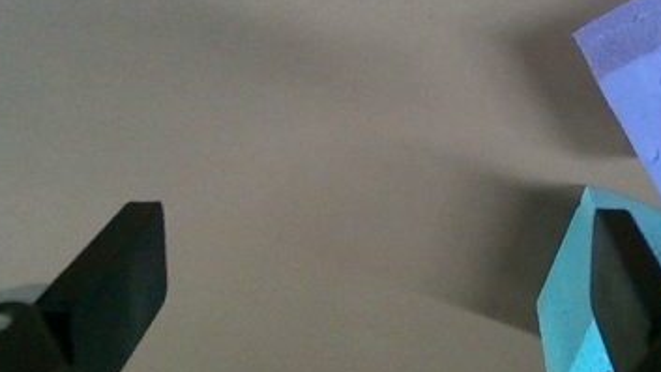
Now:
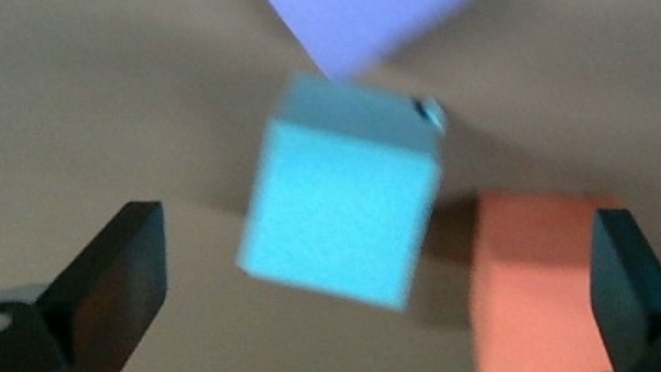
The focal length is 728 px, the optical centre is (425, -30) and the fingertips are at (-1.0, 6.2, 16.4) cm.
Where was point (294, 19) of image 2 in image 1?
[651, 156]
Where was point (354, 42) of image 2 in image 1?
out of view
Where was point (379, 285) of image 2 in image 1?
out of view
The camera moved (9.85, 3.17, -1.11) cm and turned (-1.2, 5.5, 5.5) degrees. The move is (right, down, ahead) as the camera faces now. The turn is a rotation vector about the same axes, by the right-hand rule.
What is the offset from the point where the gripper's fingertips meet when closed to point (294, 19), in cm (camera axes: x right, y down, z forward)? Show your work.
Same point in image 1: (651, 156)
Lens distortion: small
Corrected for the turn = (651, 156) rotated by (1.2, -5.5, -5.5) degrees = (591, 117)
Parallax in x = 591 − 294 = 297 px
Pixels from centre = 591 − 425 = 166 px
Depth = (focal length × move right − pixels from centre × move ahead) / parallax = (728 × 9.85 − 166 × (-1.11)) / 297 = (7170.8 − (-184.26)) / 297 = 7355.06 / 297 = 24.8 cm
Right of the camera = (x − centre x) × depth / focal length = (294 − 425) × 24.8 / 728 = -4.5 cm
Down from the camera = (y − centre y) × depth / focal length = (19 − (-30)) × 24.8 / 728 = 1.7 cm
From the fingertips = (right, down, depth) − fingertips = (-4.5, 1.7, 24.8) − (-1.0, 6.2, 16.4) = (-3.5, -4.5, 8.4) cm
Between the fingers? no
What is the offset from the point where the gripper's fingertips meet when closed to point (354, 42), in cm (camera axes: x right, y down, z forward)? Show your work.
Same point in image 1: out of view, so can't triangulate
Depth by eye ≈ 24.8 cm
Right of the camera = (x − centre x) × depth / focal length = (354 − 425) × 24.8 / 728 = -2.4 cm
Down from the camera = (y − centre y) × depth / focal length = (42 − (-30)) × 24.8 / 728 = 2.5 cm
From the fingertips = (right, down, depth) − fingertips = (-2.4, 2.5, 24.8) − (-1.0, 6.2, 16.4) = (-1.4, -3.7, 8.4) cm
Between the fingers? no
